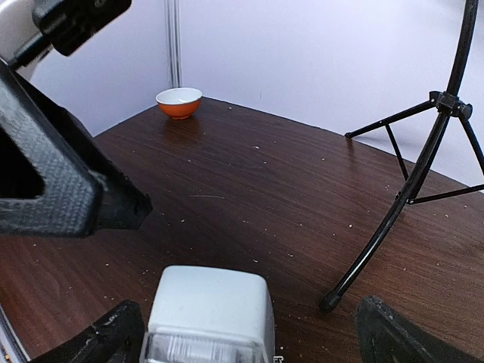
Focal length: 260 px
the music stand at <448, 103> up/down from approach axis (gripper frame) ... 77 millimetres up
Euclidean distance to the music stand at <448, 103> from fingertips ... 353 millimetres
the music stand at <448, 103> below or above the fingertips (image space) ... above
